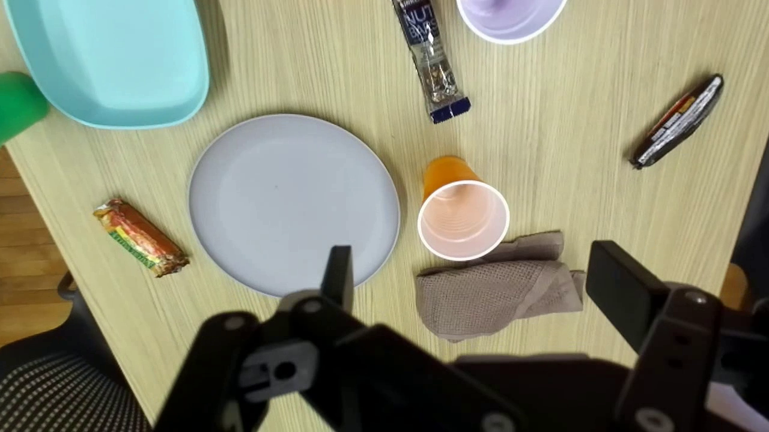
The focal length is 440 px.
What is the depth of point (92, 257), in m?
0.601
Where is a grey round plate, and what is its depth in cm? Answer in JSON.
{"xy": [282, 192], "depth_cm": 55.7}
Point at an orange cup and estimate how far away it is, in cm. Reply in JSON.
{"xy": [444, 171], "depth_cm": 48.2}
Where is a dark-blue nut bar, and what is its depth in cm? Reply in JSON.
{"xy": [432, 66], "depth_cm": 47.5}
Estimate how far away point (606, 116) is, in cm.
51.1
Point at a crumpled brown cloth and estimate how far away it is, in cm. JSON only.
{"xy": [498, 294], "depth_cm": 59.7}
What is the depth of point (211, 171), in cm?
54.2
